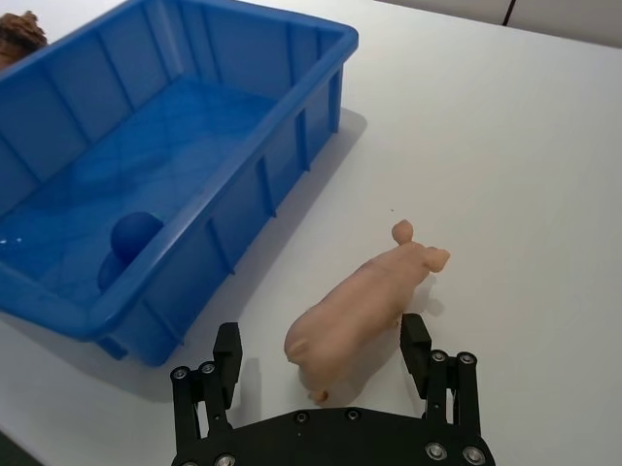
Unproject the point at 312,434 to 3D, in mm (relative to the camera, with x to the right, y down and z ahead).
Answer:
(1, 56, 105)

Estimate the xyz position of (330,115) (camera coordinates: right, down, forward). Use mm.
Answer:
(16, -86, 278)

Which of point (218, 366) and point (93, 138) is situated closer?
point (218, 366)

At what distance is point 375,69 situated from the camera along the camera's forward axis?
1.162ft

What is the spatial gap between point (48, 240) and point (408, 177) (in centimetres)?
24.1

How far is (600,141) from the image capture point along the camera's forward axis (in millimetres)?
289

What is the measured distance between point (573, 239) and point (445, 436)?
0.191 m

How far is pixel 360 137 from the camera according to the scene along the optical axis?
297 millimetres

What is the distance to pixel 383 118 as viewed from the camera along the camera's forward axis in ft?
1.018

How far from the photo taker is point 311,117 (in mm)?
246

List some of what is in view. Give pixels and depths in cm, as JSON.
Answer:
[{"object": "pink doll", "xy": [364, 296], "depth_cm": 16.2}]

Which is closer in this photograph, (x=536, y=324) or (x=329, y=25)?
(x=536, y=324)

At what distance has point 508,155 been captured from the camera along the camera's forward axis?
0.282 meters

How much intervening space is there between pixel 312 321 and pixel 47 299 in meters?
0.099

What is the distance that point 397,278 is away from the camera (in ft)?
0.558

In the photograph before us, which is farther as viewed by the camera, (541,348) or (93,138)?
(93,138)

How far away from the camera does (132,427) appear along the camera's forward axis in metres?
0.177

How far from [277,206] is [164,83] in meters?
0.174
